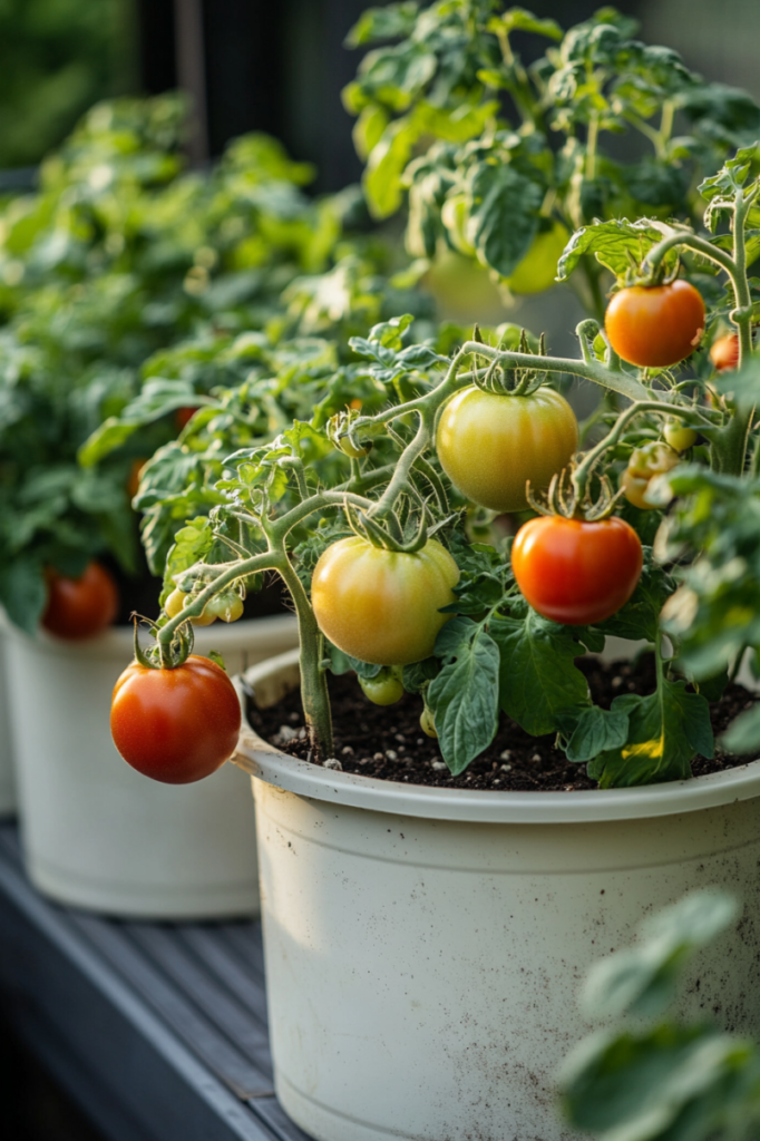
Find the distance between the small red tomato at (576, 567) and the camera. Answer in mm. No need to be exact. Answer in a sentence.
The distance from the camera to the small red tomato at (576, 567) is 811 mm.
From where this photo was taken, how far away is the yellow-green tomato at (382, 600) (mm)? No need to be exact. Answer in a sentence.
Seen from the camera, the yellow-green tomato at (382, 600) lies at a depth of 862 mm.
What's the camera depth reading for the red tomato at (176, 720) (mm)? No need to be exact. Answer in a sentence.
The red tomato at (176, 720) lies at roughly 888 mm from the camera.
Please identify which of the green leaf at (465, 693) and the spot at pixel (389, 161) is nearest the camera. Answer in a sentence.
Looking at the green leaf at (465, 693) and the spot at pixel (389, 161), the camera sits closer to the green leaf at (465, 693).
